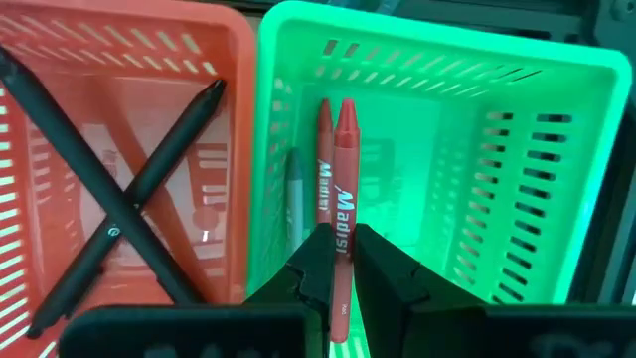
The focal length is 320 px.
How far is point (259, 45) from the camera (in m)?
0.09
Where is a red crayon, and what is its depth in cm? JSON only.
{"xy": [341, 200], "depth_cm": 9.8}
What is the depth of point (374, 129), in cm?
15.1
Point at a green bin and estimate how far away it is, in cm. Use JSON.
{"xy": [586, 148], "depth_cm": 10.6}
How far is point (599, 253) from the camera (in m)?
0.16
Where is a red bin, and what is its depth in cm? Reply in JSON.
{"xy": [236, 148], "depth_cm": 9.2}
